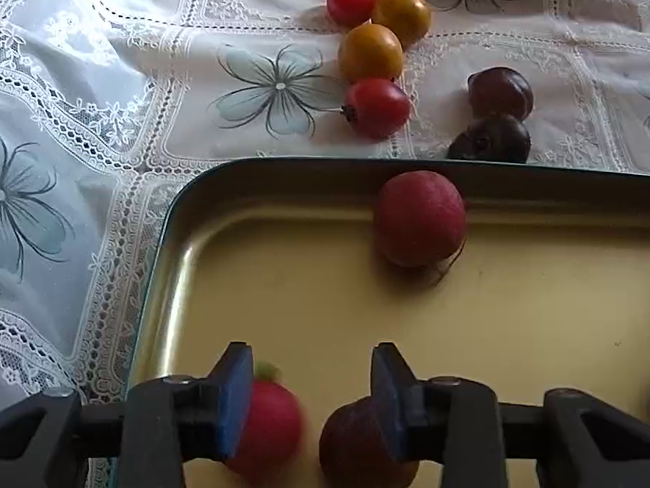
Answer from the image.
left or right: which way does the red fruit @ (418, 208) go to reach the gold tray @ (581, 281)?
right
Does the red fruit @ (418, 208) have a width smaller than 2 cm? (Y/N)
N
